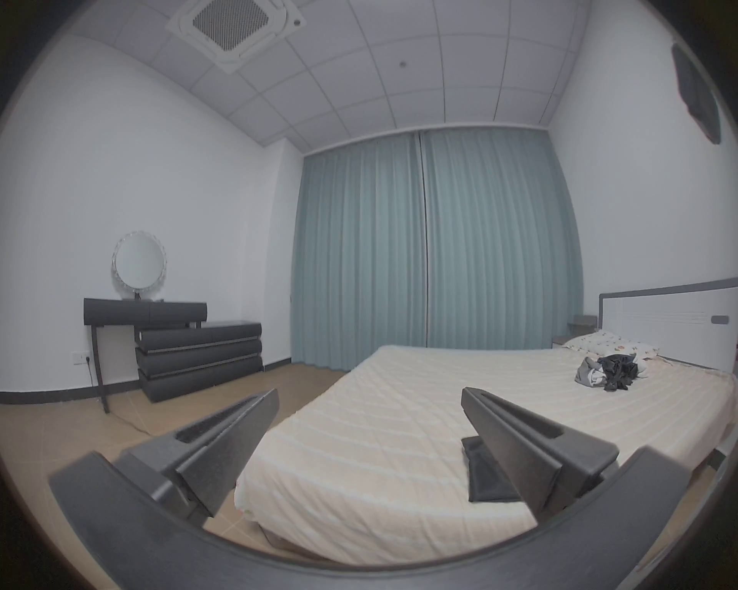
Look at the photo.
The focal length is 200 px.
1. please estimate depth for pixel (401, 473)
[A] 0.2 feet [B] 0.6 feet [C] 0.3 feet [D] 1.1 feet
[D]
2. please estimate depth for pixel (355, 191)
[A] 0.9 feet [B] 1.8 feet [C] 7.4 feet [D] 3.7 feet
[C]
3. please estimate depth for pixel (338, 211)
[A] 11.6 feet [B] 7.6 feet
[B]
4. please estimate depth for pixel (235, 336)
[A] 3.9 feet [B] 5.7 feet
[B]
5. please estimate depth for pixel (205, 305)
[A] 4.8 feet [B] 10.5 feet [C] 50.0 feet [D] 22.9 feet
[A]
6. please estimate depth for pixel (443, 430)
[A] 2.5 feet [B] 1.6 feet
[B]
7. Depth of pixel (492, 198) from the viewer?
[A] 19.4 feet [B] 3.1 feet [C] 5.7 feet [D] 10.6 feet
[C]
